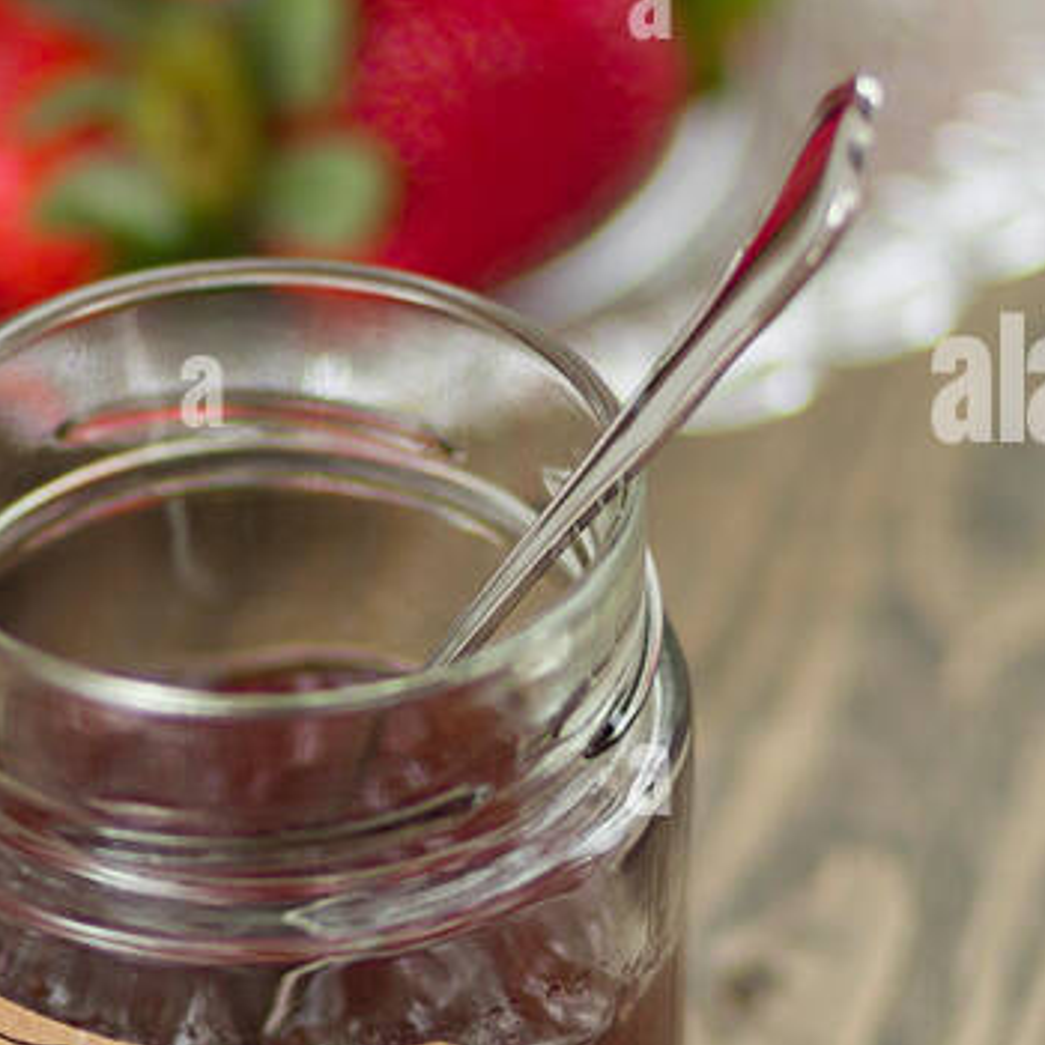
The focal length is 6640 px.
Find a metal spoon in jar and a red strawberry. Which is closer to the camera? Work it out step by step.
Metal spoon in jar: at (700, 347), depth ≈ 55.0 cm
Red strawberry: at (43, 135), depth ≈ 65.0 cm
Depths: 55.0 < 65.0
Closer: metal spoon in jar
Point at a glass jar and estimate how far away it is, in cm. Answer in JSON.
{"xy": [264, 861], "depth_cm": 53.2}
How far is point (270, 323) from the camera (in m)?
0.571
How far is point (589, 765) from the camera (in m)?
0.544
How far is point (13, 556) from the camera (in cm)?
58.1
